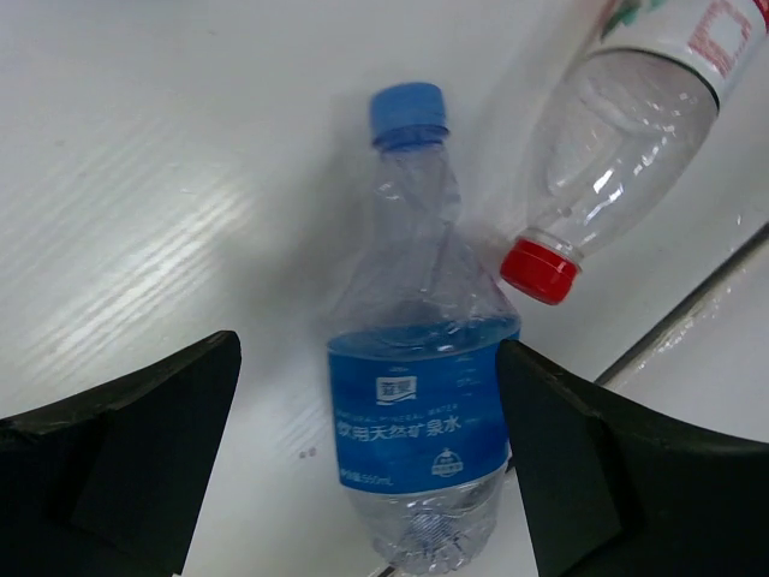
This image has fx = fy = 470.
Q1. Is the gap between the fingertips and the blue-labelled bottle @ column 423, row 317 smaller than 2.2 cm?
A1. Nope

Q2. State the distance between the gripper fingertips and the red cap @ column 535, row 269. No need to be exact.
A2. The red cap @ column 535, row 269 is 9 cm away.

